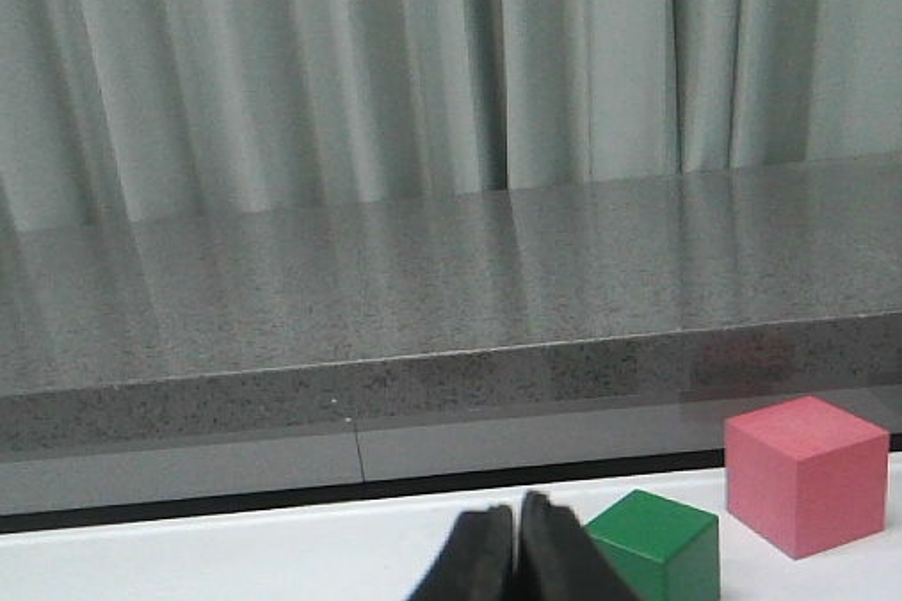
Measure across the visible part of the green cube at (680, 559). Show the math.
True size ≈ 6.5 cm
Edge pixels: (623, 498), (718, 600)
Apparent size = √((718 − 623)² + (600 − 498)²) = 139 px
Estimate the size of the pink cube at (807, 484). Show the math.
True size ≈ 8.9 cm
Edge pixels: (807, 397), (807, 553)
Apparent size = 553 − 397 = 156 px
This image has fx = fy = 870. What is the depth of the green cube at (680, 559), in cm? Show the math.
Distance = focal length × true size ÷ apparent size = 870 × 6.5 ÷ 139 = 40.7 cm
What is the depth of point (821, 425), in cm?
47.3
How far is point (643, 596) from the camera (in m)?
0.399
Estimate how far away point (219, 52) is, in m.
1.031
